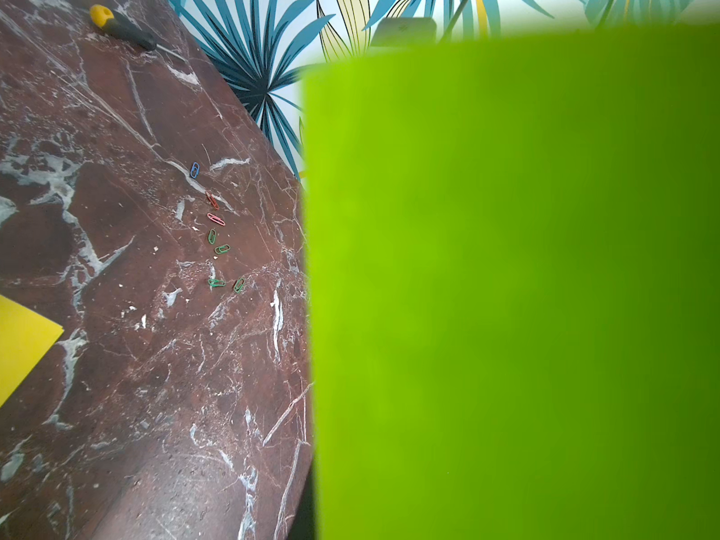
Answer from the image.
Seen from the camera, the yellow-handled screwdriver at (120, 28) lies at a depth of 0.366 m.
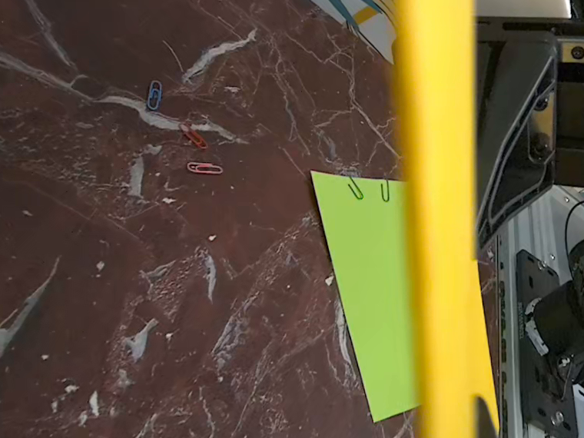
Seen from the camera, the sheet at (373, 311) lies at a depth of 0.471 m.
